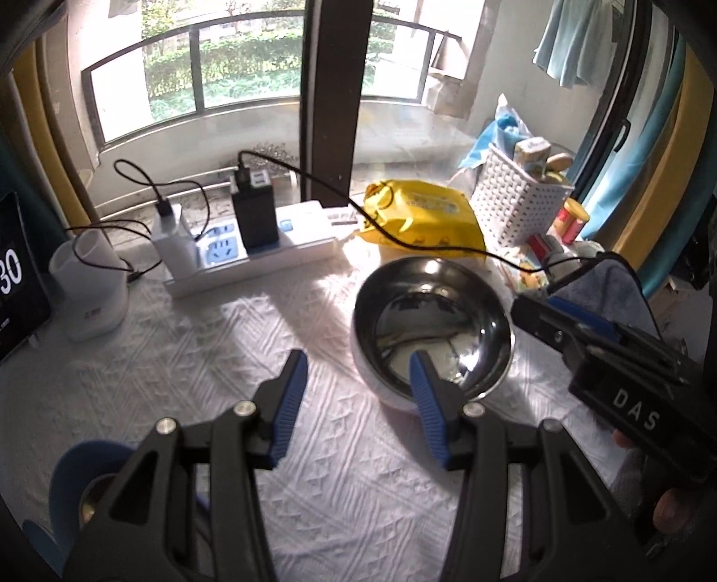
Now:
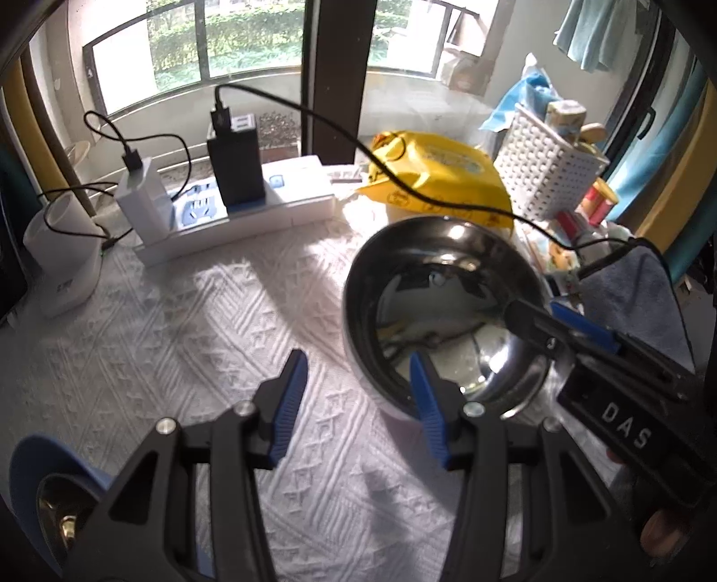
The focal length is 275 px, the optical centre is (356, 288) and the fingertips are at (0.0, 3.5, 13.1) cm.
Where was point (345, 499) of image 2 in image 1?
[357, 482]
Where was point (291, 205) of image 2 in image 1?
[301, 247]
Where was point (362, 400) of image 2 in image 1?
[366, 401]
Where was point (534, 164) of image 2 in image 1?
[505, 197]
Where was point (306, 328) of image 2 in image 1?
[319, 348]
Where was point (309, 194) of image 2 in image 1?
[315, 237]
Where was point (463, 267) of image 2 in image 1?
[438, 293]
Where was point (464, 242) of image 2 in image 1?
[437, 275]
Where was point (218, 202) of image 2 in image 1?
[239, 244]
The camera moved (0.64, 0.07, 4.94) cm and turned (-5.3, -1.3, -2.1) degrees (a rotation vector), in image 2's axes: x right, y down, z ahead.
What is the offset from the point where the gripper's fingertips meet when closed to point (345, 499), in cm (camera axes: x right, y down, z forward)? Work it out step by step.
Match in image 1: (357, 482)
Lens distortion: too large to triangulate
Depth by eye: about 12.7 cm
Right of the camera: about -0.6 cm
Down from the camera: about 12.5 cm
Offset = (right, down, depth) - fingertips = (-0.6, 12.5, 12.7) - (0.0, 3.5, 13.1) = (-0.6, 9.0, -0.4) cm
Would the fingertips close on that exact spot? no
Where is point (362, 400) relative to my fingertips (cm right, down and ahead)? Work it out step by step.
Match in image 1: (366, 401)
Lens distortion: too large to triangulate
Depth by eye: about 16.2 cm
Right of the camera: about 0.4 cm
Down from the camera: about 7.0 cm
Offset = (right, down, depth) - fingertips = (0.4, 7.0, 16.2) - (0.0, 3.5, 13.1) = (0.4, 3.5, 3.1) cm
Would the fingertips close on that exact spot? no
